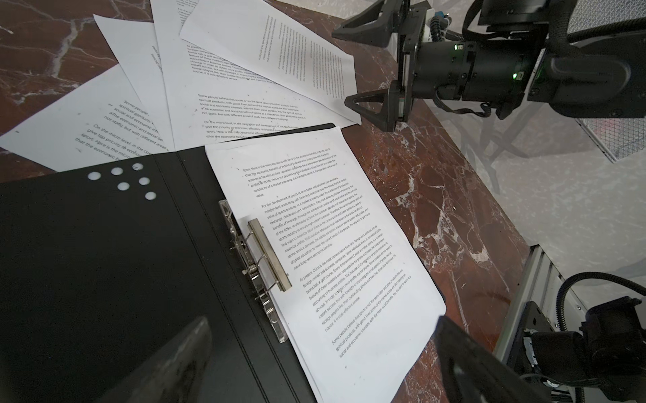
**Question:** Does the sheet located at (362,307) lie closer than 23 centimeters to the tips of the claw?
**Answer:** yes

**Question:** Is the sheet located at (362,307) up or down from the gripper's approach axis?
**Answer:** down

